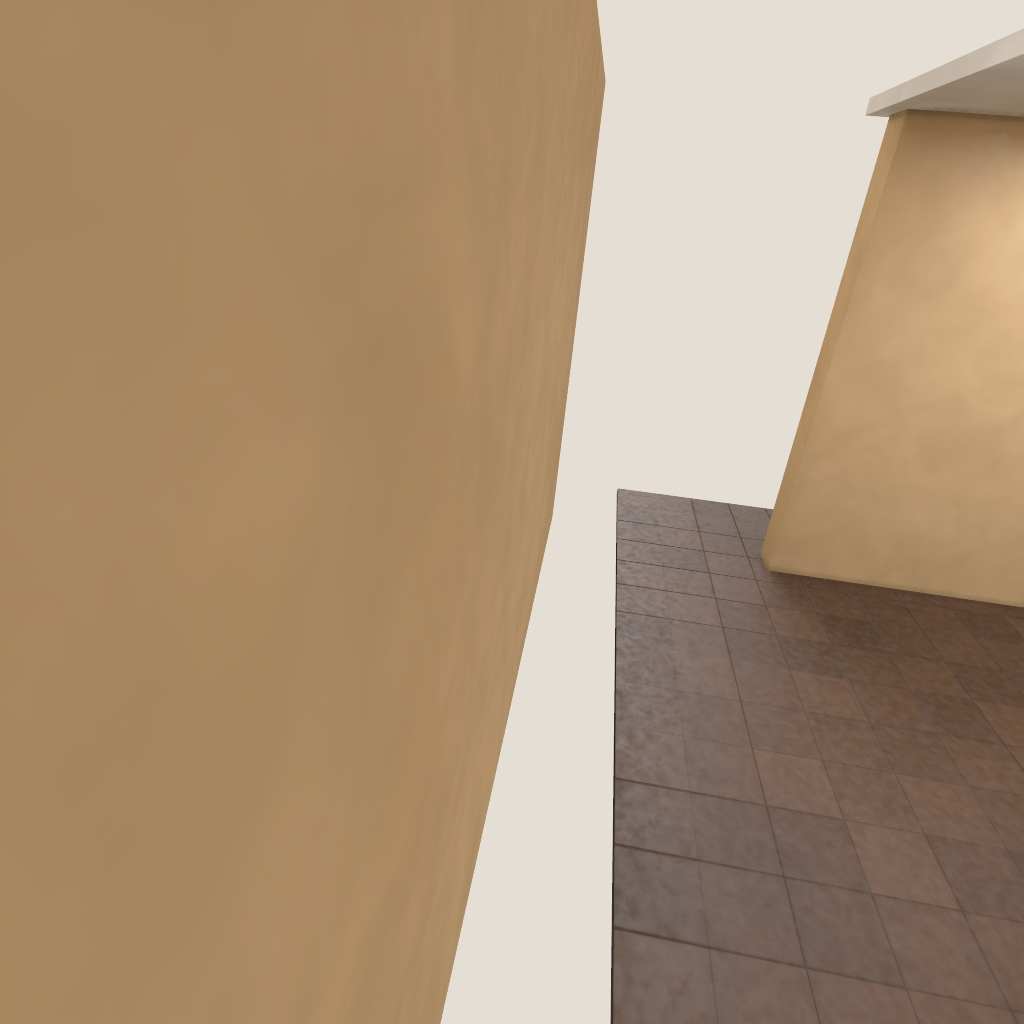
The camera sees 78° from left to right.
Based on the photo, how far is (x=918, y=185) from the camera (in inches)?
124.44

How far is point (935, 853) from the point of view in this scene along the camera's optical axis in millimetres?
2366

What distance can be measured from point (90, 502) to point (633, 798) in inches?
102.20

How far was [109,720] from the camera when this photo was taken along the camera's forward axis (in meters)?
0.258

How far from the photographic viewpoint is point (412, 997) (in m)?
1.176

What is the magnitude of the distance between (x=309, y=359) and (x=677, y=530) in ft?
14.582

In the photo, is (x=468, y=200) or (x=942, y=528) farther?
(x=942, y=528)

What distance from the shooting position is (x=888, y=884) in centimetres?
223.8

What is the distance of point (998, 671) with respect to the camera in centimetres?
340.7

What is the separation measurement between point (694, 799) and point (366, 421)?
248.2cm

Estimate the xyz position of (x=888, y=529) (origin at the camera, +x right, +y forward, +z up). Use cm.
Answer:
(236.6, 394.7, -11.0)

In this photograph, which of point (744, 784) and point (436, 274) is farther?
point (744, 784)

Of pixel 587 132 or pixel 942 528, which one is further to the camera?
pixel 942 528

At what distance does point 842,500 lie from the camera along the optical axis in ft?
12.837

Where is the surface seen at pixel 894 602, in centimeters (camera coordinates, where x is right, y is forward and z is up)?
(241.2, 396.0, -57.1)

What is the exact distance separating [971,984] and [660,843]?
987mm

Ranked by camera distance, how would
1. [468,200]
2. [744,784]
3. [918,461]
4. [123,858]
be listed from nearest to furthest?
[123,858], [468,200], [744,784], [918,461]

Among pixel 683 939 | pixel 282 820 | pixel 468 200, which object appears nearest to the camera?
pixel 282 820

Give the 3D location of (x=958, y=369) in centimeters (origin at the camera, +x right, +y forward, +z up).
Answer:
(248.4, 349.4, 79.3)

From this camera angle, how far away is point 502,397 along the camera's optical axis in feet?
4.072

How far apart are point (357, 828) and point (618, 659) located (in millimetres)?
2723

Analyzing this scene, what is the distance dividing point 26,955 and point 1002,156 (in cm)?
426.4

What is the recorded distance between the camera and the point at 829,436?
12.328ft
